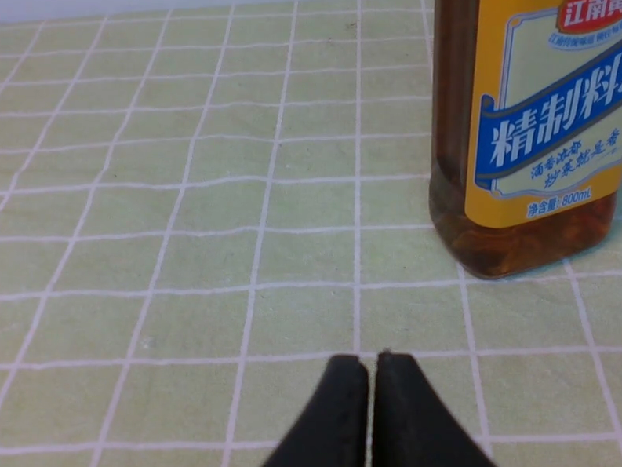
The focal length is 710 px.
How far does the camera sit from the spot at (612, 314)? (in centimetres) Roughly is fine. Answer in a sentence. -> Along the camera's viewing axis, the spot at (612, 314) is 30 cm out.
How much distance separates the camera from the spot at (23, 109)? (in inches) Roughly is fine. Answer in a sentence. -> Measured from the camera, the spot at (23, 109) is 18 in away.
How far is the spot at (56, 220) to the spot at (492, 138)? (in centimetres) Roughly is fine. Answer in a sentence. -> The segment joining the spot at (56, 220) and the spot at (492, 138) has a length of 23 cm.
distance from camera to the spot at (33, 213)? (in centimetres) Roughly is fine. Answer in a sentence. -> The distance between the lens and the spot at (33, 213) is 38 cm.
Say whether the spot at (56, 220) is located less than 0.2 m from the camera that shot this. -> no
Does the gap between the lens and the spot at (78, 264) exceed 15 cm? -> yes
